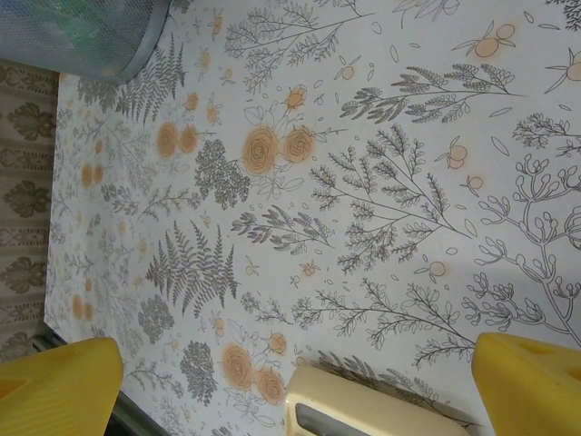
As seen in the photo, which lies farther from the camera: the spot at pixel (278, 317) or the spot at pixel (461, 79)?
Answer: spot at pixel (278, 317)
Using depth, how far is the spot at pixel (142, 25) from the spot at pixel (278, 317) in millimetres?
Answer: 345
From the camera's point of view, which is nearer: the spot at pixel (524, 208) or the spot at pixel (18, 131)?
Answer: spot at pixel (524, 208)
